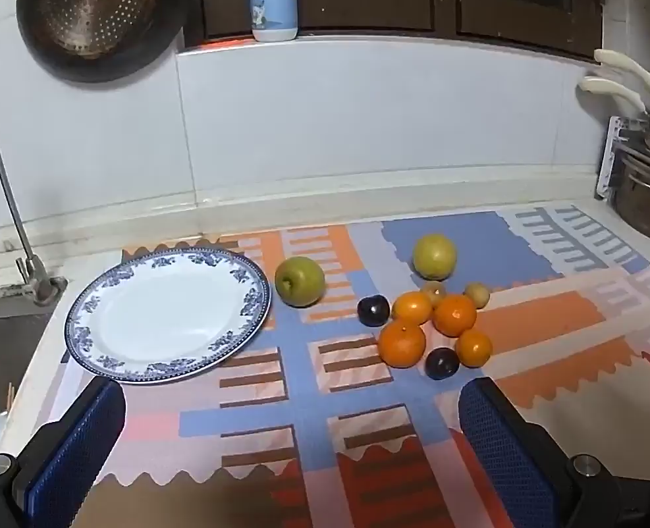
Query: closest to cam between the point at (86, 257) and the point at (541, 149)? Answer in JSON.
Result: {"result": "point at (86, 257)"}
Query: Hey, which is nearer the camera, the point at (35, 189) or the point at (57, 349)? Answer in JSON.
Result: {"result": "point at (57, 349)"}
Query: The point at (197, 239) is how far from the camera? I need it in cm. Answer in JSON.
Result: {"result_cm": 52.8}
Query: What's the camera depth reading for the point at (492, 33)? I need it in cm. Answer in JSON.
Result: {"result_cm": 54.0}
